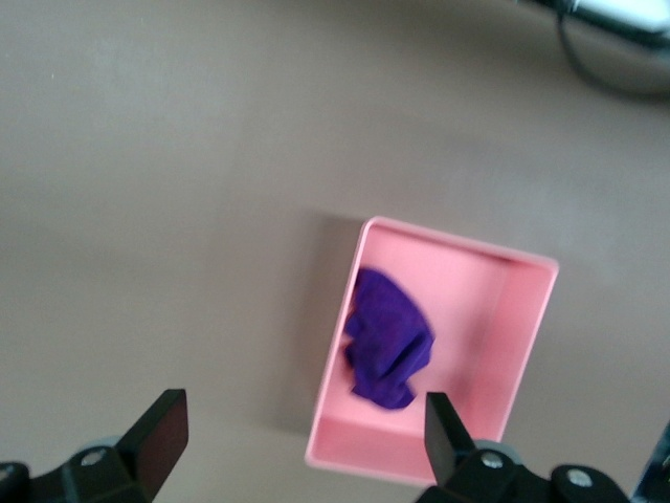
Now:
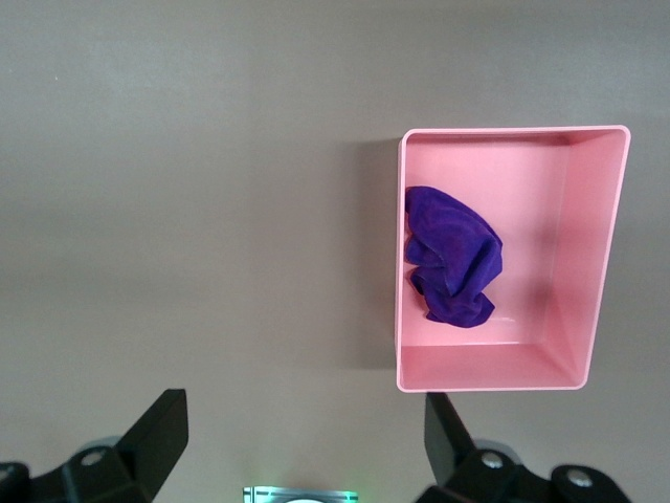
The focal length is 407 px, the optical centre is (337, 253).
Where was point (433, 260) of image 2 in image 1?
[369, 339]
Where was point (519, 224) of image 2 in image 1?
[453, 324]
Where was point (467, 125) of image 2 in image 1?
[426, 224]
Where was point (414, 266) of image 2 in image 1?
[350, 340]
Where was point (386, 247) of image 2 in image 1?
[328, 316]
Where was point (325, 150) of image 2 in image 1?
[294, 212]
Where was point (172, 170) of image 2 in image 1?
[141, 191]
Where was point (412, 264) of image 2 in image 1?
[349, 337]
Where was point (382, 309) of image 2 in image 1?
[310, 374]
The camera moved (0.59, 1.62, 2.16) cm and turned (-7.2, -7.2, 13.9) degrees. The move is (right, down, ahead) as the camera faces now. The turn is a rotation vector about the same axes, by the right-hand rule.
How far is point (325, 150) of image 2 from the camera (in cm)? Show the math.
Match in image 1: (294, 212)
Lens distortion: small
Corrected for the turn = (294, 212) rotated by (7.2, 7.2, -13.9) degrees = (330, 166)
Disparity in y = 166 − 150 = 16 px
Pixels from centre = 166 − 253 = -87 px
Depth = (focal length × move down − pixels from centre × move ahead) ÷ disparity = (407 × 1.62 − (-87) × 2.16) ÷ 16 = (659.34 − (-187.92)) ÷ 16 = 847.26 ÷ 16 = 53.0 cm
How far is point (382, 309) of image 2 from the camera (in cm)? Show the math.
Match in image 1: (310, 374)
Lens distortion: small
Corrected for the turn = (310, 374) rotated by (7.2, 7.2, -13.9) degrees = (384, 318)
Disparity in y = 318 − 309 = 9 px, too small to triangulate
Estimated depth ≈ 59.4 cm
